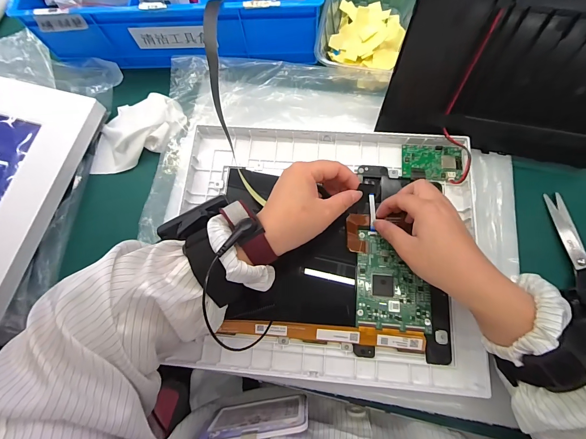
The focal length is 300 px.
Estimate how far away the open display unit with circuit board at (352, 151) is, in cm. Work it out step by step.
Opposite edges: (170, 362), (488, 362)
True size ≈ 32.8 cm
Size in pixels = 488 - 170 = 318 px
Distance from the camera = focal length * true size / size in pixels = 300 * 32.8 / 318 = 30.9 cm
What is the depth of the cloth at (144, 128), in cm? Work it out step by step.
Opposite edges: (89, 171), (186, 117)
True size ≈ 13.5 cm
Size in pixels = sqrt((186 - 89)^2 + (171 - 117)^2) = 111 px
Distance from the camera = focal length * true size / size in pixels = 300 * 13.5 / 111 = 36.5 cm
